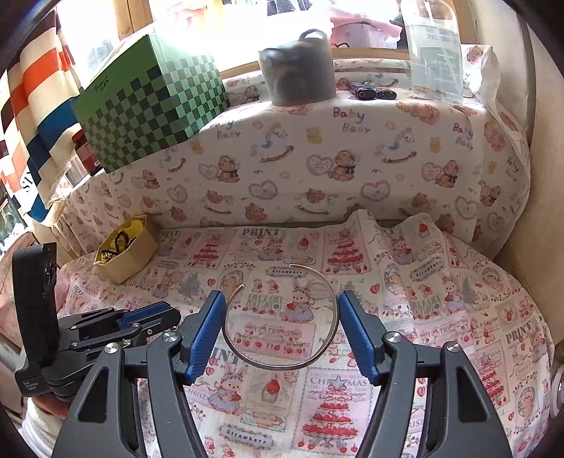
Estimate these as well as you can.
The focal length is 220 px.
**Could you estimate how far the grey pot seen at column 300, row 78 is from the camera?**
Approx. 17.4 centimetres.

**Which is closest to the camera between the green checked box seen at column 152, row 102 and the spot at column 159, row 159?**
The green checked box seen at column 152, row 102.

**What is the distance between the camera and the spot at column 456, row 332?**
Approx. 12.8 centimetres.

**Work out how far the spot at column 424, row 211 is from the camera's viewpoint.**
Approx. 23.1 centimetres.

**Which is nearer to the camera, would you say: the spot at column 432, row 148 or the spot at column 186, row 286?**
The spot at column 432, row 148.

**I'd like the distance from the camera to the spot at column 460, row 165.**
Approx. 17.4 centimetres.

